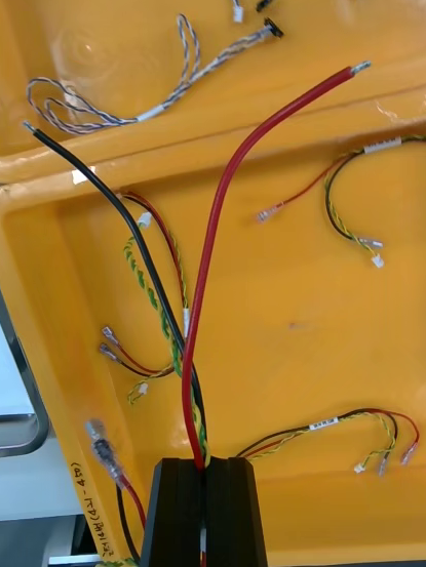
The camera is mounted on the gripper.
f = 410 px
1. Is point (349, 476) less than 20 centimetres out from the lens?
no
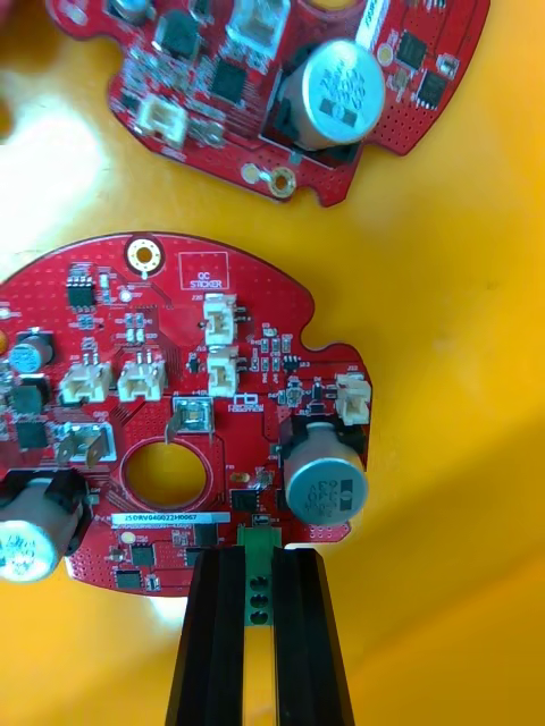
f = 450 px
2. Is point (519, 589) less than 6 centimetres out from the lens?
no
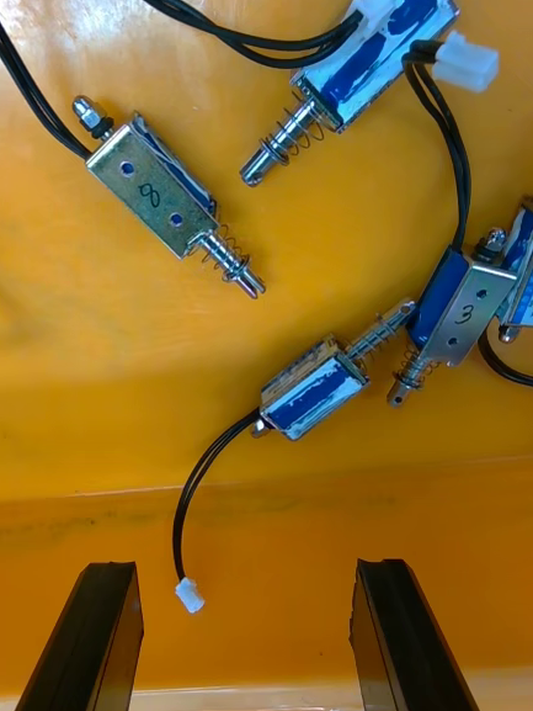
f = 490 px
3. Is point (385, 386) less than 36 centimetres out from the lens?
yes
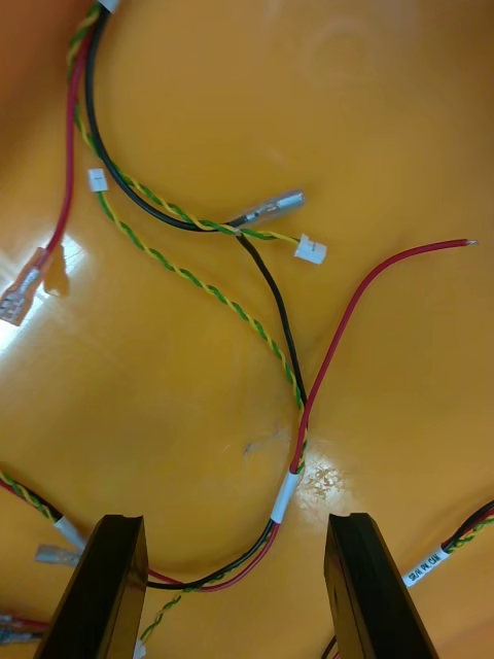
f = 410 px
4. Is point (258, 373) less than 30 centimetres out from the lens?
yes
